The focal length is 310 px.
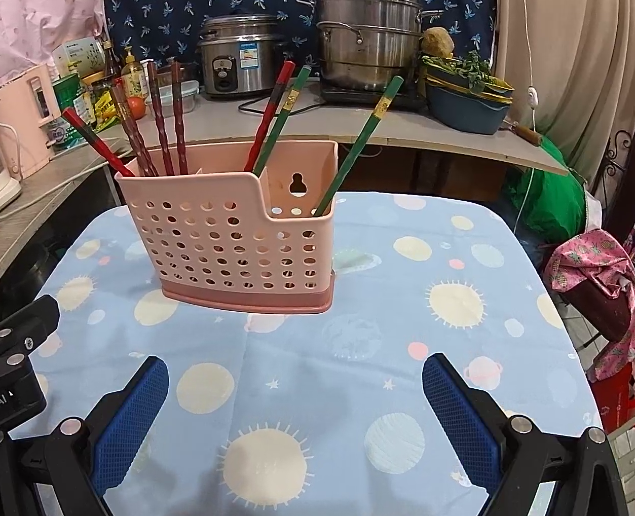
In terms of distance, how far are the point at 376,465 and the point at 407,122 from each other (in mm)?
693

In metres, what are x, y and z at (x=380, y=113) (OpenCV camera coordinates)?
(0.050, -0.110, 0.220)

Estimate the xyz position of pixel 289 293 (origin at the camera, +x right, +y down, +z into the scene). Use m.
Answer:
(-0.025, 0.033, 0.286)

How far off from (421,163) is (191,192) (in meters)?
0.66

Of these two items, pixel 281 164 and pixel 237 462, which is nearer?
pixel 237 462

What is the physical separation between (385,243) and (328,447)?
0.25 metres

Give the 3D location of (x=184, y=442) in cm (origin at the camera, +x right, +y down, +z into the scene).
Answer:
(-10.2, 14.4, 19.8)

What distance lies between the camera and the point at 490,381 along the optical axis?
0.768 ft

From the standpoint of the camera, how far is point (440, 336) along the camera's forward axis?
0.27 meters

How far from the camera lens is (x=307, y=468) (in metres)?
0.19

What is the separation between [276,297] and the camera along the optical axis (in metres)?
0.29

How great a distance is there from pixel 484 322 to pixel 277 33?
2.923ft

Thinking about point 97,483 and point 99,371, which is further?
point 99,371

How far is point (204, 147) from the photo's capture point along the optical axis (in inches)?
10.24

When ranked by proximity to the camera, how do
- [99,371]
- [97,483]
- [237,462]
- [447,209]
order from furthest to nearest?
[447,209], [99,371], [237,462], [97,483]

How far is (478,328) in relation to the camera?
0.915ft

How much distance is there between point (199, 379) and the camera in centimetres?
24.2

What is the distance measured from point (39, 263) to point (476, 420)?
70.9cm

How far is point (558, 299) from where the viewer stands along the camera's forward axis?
31.10 inches

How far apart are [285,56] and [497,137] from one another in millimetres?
779

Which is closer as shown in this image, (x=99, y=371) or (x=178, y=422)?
(x=178, y=422)

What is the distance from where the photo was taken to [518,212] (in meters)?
0.81

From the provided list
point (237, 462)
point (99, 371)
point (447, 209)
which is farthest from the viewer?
point (447, 209)
